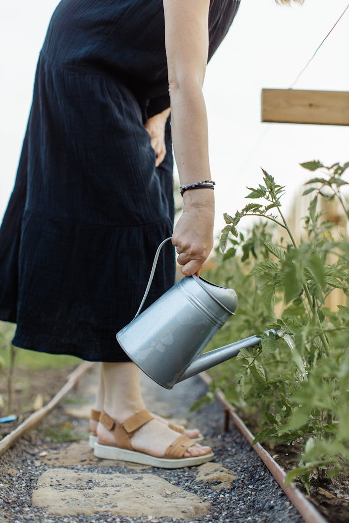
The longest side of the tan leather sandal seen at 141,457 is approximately 0.27 metres.
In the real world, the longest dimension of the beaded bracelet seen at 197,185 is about 0.07 metres.
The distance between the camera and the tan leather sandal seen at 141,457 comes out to 1.65 metres.
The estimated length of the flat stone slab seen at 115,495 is 0.33 metres.
